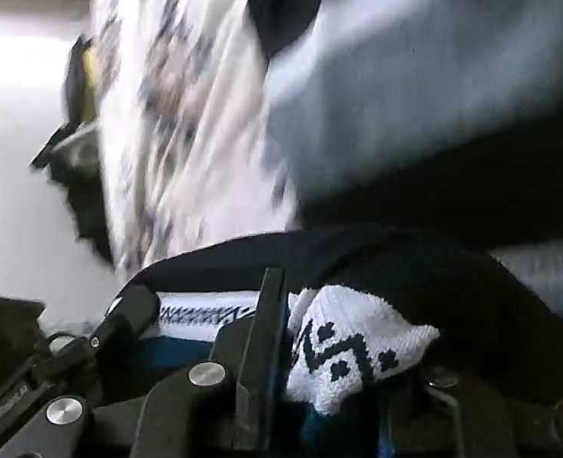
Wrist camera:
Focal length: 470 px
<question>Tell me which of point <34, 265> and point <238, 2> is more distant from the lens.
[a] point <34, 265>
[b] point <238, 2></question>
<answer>[a] point <34, 265></answer>
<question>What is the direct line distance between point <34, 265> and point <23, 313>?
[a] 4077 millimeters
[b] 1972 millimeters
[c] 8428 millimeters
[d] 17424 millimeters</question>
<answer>[b] 1972 millimeters</answer>
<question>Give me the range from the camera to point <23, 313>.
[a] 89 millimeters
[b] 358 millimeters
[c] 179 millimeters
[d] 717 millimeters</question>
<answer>[c] 179 millimeters</answer>
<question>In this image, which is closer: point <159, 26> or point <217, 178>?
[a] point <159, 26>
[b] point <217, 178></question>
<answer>[b] point <217, 178></answer>
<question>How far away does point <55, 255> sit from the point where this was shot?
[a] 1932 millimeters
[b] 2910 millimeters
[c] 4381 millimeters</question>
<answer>[a] 1932 millimeters</answer>
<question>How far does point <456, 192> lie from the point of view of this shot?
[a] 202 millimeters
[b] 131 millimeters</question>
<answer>[a] 202 millimeters</answer>
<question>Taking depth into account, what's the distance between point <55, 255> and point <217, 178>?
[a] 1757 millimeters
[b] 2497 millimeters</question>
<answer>[a] 1757 millimeters</answer>
